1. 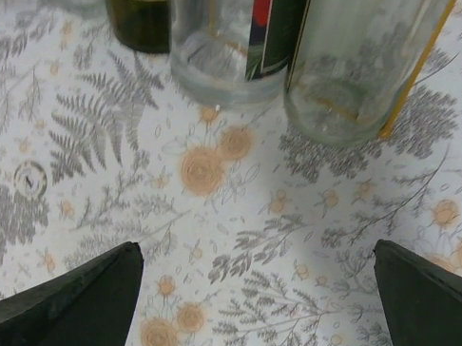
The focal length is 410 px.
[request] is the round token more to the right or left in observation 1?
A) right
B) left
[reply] B
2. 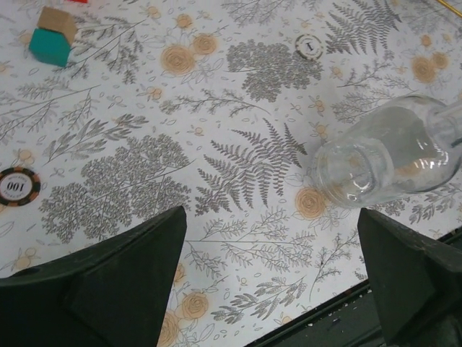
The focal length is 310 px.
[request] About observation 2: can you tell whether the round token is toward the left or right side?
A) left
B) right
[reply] B
